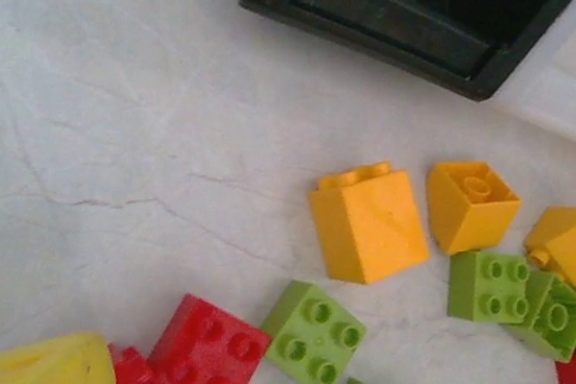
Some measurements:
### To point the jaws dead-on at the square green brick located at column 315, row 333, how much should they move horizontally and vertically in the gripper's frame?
1 cm left, then 8 cm down

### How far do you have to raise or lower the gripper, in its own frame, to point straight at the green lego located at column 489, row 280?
9 cm down

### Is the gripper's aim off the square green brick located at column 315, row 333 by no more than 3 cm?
no

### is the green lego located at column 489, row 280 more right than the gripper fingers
yes

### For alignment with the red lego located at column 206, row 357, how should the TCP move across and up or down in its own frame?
5 cm left, then 7 cm down

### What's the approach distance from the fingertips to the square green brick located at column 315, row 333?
9 cm

